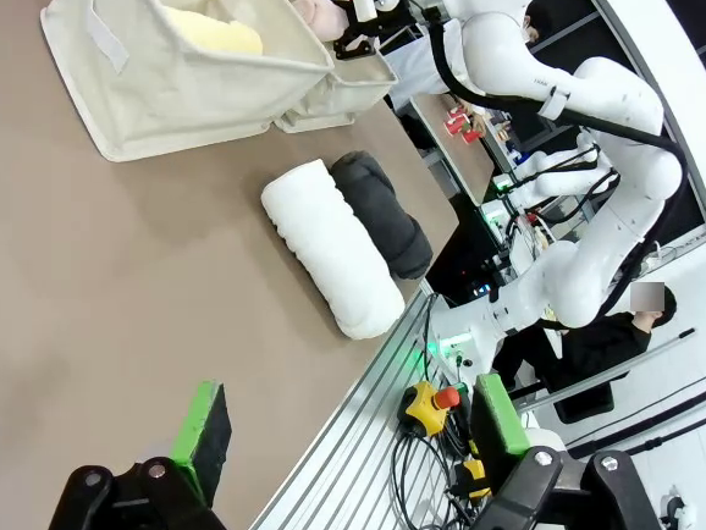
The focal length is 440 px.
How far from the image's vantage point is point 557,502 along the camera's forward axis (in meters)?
0.091

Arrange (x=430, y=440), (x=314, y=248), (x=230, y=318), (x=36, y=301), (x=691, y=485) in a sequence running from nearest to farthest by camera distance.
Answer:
(x=36, y=301)
(x=230, y=318)
(x=314, y=248)
(x=430, y=440)
(x=691, y=485)

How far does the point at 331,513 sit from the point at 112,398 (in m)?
0.406

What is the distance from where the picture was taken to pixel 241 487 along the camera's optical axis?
31.9 cm

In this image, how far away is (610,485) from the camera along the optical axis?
8.3cm

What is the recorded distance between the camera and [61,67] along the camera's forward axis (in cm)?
33.2

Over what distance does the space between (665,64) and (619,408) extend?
10.668ft

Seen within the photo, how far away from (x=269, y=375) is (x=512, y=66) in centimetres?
50.6

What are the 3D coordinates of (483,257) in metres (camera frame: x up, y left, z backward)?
(0.041, -0.662, -2.185)

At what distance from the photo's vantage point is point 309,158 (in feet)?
2.130

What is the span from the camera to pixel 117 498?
3.24 inches

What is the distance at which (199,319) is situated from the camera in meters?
0.367

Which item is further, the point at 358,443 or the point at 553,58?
the point at 553,58

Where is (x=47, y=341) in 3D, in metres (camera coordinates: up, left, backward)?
(-0.052, 0.208, -0.248)

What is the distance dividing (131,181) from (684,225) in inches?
194.56

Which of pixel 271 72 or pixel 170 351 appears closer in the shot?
pixel 170 351

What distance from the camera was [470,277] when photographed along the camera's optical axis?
2.429 metres

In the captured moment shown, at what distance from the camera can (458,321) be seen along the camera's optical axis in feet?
3.402

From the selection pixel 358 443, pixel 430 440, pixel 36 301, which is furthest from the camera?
pixel 430 440

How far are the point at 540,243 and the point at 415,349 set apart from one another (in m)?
2.172

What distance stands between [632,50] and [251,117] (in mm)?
4620

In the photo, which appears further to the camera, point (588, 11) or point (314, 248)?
point (588, 11)

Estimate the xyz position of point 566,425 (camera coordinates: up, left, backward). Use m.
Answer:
(-1.056, -1.413, -2.558)
